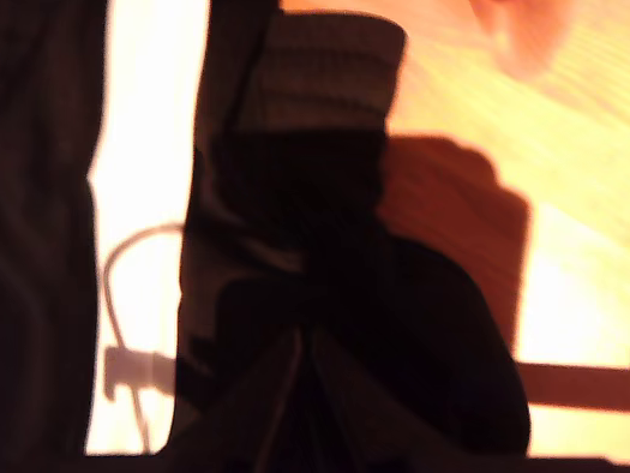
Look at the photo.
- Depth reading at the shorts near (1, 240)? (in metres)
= 0.222
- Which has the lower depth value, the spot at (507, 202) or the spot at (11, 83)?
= spot at (507, 202)
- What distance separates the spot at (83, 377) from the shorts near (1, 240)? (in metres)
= 0.066
